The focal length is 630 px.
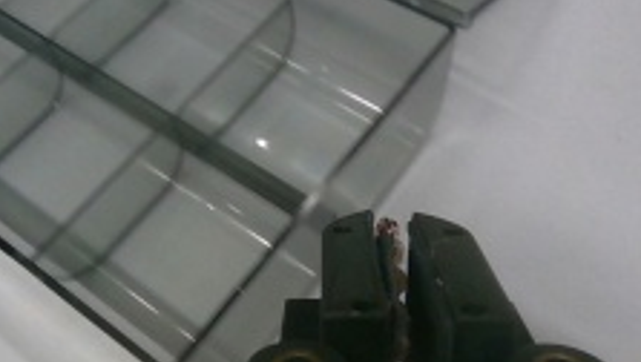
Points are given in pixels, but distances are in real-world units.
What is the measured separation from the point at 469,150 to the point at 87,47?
0.469 feet

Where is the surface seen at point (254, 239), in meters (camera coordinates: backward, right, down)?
(-0.198, -0.021, 0.019)

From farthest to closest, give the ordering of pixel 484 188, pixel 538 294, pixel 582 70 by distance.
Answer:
pixel 582 70 → pixel 484 188 → pixel 538 294

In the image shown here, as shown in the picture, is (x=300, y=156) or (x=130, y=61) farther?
(x=130, y=61)

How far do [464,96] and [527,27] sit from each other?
0.041 meters

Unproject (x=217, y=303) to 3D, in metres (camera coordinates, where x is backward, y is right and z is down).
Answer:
(-0.188, -0.031, 0.037)

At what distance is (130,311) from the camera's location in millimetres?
188

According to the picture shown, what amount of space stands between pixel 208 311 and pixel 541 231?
0.106m

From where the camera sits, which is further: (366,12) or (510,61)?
(510,61)

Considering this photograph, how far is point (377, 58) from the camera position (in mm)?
214

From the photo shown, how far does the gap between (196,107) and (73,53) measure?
0.045m

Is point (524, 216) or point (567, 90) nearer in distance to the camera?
point (524, 216)

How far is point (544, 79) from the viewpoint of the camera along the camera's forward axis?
0.737ft

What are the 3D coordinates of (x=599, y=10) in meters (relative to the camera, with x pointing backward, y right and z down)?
(-0.240, 0.105, -0.064)

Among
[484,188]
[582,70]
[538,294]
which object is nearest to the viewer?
[538,294]

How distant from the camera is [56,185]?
0.214 metres

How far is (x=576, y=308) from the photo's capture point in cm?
18.0

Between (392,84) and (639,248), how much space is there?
9.6cm

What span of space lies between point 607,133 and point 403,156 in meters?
0.070

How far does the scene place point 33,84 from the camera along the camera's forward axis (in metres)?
0.223

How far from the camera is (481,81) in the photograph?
0.742 feet

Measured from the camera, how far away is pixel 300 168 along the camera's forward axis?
0.690 ft

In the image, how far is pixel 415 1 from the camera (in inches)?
7.38
